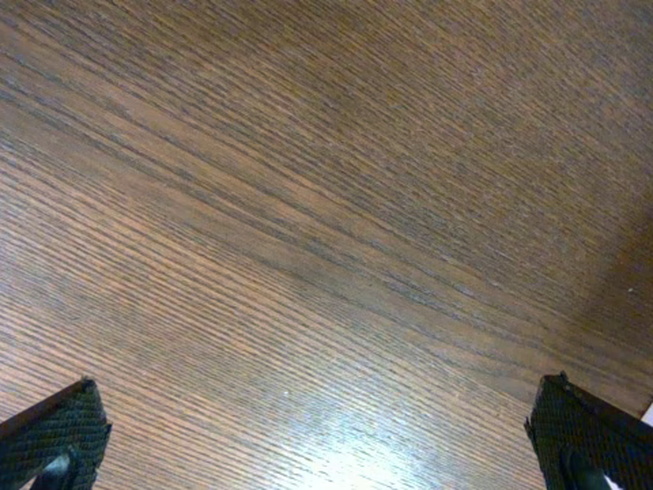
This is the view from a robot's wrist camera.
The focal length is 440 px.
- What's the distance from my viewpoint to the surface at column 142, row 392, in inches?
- 5.9 inches
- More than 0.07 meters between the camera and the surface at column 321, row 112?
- Yes
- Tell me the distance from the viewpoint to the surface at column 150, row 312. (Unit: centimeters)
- 14.5 centimeters
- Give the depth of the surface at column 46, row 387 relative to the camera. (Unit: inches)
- 5.7 inches
